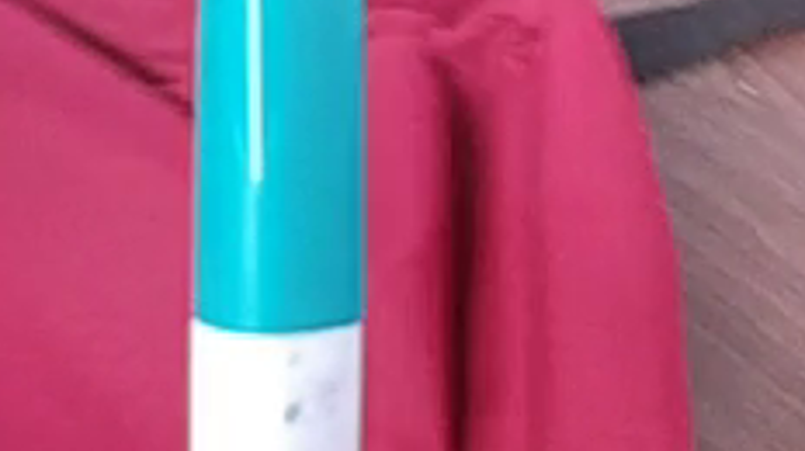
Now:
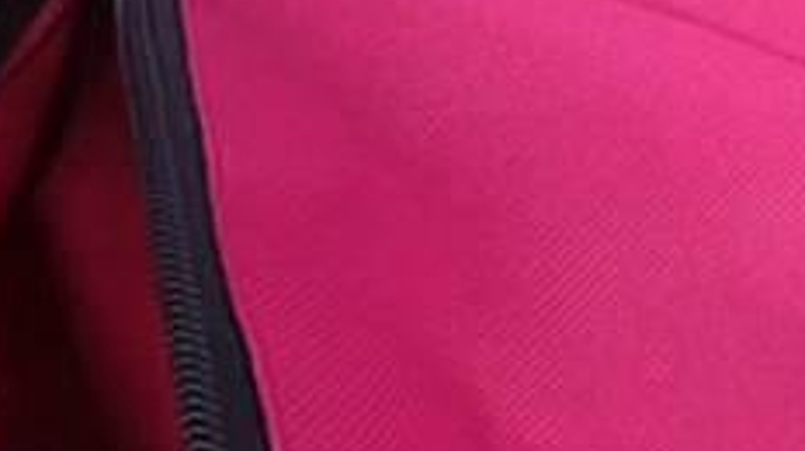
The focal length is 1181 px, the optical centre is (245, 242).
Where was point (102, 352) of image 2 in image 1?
out of view
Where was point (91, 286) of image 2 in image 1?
out of view
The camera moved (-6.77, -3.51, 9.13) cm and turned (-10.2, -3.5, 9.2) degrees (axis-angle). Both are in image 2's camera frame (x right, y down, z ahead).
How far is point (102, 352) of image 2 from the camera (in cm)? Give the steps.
Match in image 1: out of view, so can't triangulate
Depth ≈ 17.1 cm
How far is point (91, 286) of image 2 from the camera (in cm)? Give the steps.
Match in image 1: out of view, so can't triangulate
Depth ≈ 17.5 cm
